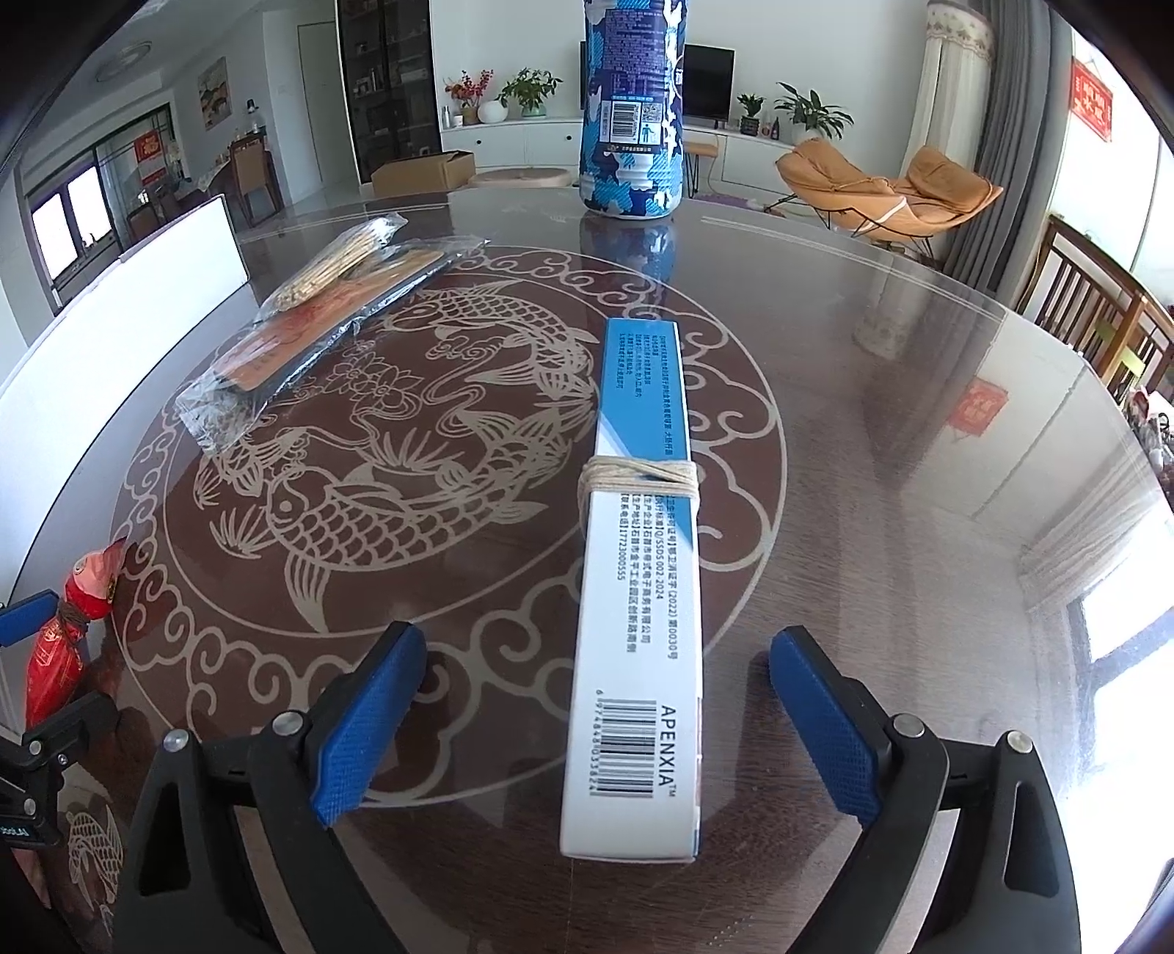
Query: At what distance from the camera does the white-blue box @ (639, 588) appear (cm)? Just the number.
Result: 8.3
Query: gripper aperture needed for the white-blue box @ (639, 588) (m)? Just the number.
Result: 0.022
